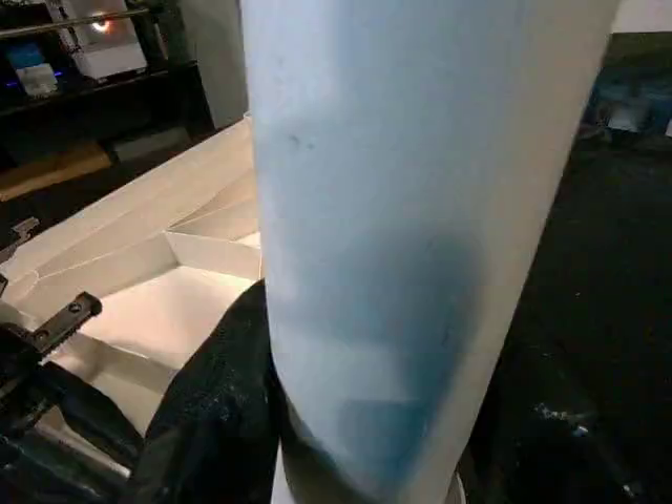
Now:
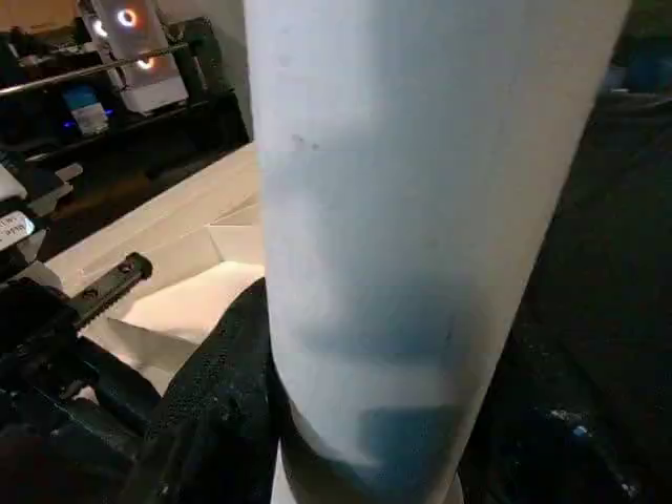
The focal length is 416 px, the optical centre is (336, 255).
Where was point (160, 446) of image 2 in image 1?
on the gripper
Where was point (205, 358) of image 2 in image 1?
on the gripper
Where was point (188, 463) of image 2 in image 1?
on the gripper
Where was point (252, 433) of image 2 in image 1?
on the gripper
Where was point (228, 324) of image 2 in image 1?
on the gripper
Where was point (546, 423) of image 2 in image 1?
on the gripper
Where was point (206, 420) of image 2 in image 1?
on the gripper
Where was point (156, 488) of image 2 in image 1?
on the gripper
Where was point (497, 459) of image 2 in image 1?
on the gripper
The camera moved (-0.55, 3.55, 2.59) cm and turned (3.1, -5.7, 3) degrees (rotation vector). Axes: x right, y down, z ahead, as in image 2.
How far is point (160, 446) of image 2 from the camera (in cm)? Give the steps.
Same point in image 1: it moves with the camera, so can't triangulate
Estimated depth ≈ 5.7 cm
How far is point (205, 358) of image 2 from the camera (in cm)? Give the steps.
Same point in image 1: it moves with the camera, so can't triangulate
Estimated depth ≈ 7.1 cm
